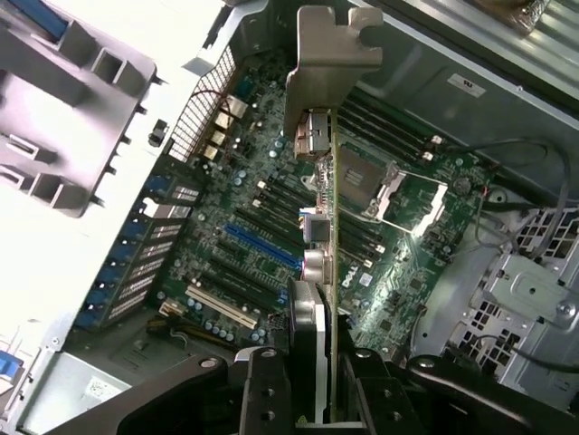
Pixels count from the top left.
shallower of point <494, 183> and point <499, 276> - Point <499, 276>.
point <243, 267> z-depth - 40.5 cm.
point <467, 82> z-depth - 29.4 cm.
